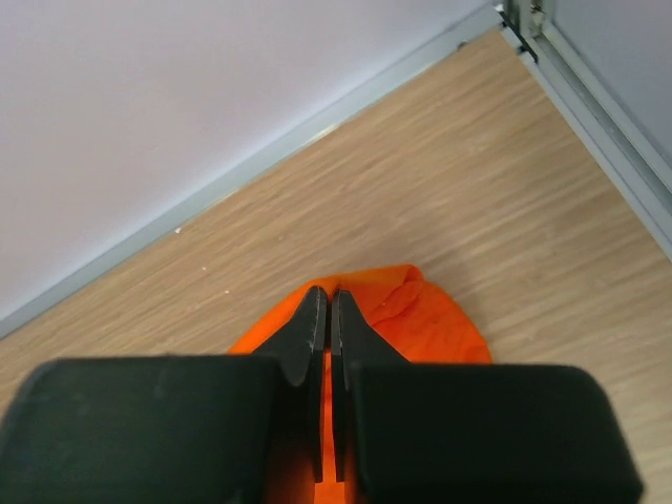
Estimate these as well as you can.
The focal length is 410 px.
Operator: Find out if the surface at 629,333 is farther than 30 cm from the camera
Write 1 for yes and 0 for no.
Robot: 0
Operator: Find out if the surface at 206,147 is farther than 70 cm from the camera
Write 1 for yes and 0 for no.
Robot: 0
Operator: Find out if the surface at 275,231 is farther than 80 cm from the camera
Write 1 for yes and 0 for no.
Robot: 0
Operator: Find out if the surface at 588,89 is farther than 57 cm from the camera
Write 1 for yes and 0 for no.
Robot: 0
Operator: Find out if the surface at 38,162 is farther than 60 cm from the camera
Write 1 for yes and 0 for no.
Robot: 0
